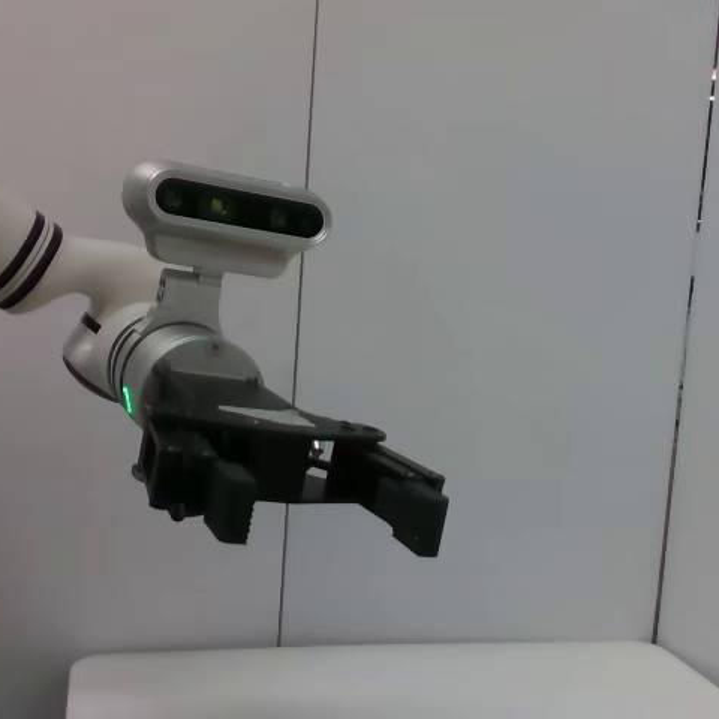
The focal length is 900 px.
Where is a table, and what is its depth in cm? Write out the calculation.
Location: (403, 682)
Edge pixels: (69, 680), (707, 680)
Size in the image = 707 - 69 = 638 px
Physical size ~ 65.4 cm
Distance = focal length * physical size / size in the image = 900 * 65.4 / 638 = 92.3 cm
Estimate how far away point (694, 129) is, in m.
0.991
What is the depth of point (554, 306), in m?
0.993
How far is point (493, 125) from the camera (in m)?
0.954
